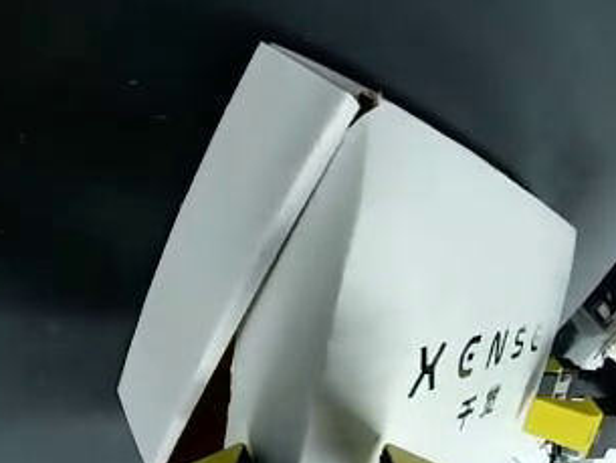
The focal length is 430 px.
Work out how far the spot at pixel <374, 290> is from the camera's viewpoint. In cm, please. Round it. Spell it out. Ten centimetres.
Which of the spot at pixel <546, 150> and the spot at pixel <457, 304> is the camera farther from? The spot at pixel <546, 150>.
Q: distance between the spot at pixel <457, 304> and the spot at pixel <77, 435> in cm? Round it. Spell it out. Seventeen centimetres.
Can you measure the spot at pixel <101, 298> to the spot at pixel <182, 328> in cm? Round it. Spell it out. Three centimetres.
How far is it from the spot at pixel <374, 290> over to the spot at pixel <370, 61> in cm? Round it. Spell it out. Seven centimetres.
